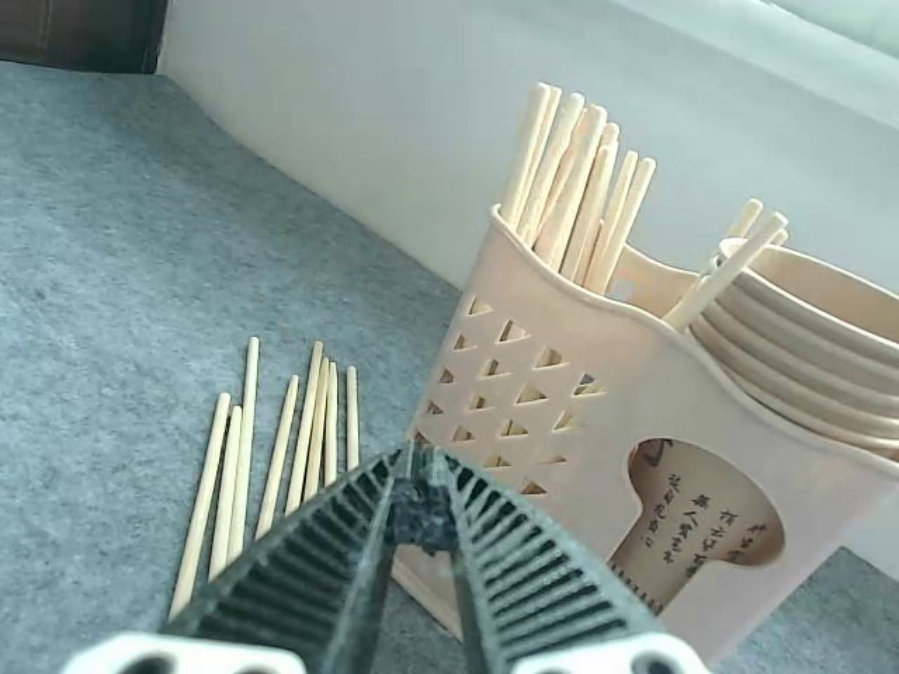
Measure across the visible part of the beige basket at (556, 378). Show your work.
Actual size ≈ 13.4 cm
Edge pixels: (468, 286), (819, 562)
Size in pixels = sqrt((819 - 468)^2 + (562 - 286)^2) = 447 px
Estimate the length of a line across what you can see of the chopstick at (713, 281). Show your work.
Actual size ≈ 4.1 cm
Edge pixels: (670, 325), (782, 213)
Size in pixels = sqrt((782 - 670)^2 + (325 - 213)^2) = 158 px
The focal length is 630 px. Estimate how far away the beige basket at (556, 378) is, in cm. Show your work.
Depth = focal length * actual size / size in pixels = 630 * 13.4 / 447 = 18.9 cm
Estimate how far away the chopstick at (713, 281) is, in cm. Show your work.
Depth = focal length * actual size / size in pixels = 630 * 4.1 / 158 = 16.3 cm
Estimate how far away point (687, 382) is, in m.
0.181
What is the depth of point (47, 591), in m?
0.209
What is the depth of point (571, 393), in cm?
20.4
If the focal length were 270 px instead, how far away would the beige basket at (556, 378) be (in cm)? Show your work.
Depth = focal length * actual size / size in pixels = 270 * 13.4 / 447 = 8.1 cm
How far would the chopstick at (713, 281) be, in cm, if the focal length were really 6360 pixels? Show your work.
Depth = focal length * actual size / size in pixels = 6360 * 4.1 / 158 = 165.0 cm
